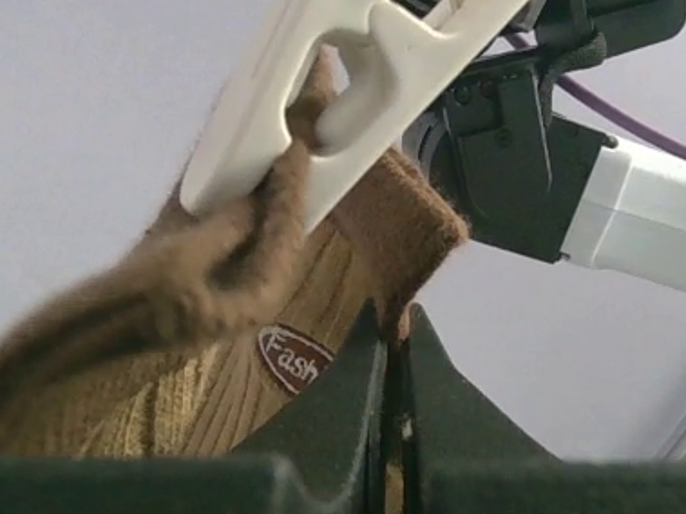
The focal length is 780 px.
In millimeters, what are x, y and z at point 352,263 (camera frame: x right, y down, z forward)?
(2, 1, 158)

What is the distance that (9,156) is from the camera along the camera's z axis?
0.61m

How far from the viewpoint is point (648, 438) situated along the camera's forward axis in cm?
77.8

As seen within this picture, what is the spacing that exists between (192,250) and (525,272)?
1.981 feet

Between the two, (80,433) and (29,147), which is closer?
(80,433)

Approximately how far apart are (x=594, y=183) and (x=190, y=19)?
392 millimetres

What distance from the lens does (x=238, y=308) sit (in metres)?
0.13

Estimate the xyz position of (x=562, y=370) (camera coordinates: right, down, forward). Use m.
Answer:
(0.211, 0.108, 0.738)

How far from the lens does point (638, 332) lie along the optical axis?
2.415ft

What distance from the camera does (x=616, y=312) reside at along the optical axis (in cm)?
72.6

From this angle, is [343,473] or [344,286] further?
[344,286]

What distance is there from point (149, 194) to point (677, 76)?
0.46 meters

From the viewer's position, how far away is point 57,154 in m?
0.62

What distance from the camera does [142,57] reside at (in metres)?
0.60

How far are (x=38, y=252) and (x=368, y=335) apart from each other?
0.57m

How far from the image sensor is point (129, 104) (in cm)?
61.2

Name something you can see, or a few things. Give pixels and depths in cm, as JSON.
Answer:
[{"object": "sock", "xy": [180, 297], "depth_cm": 12.4}, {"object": "white clip", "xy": [361, 46], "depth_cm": 12.5}]

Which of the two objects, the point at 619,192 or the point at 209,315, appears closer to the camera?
the point at 209,315
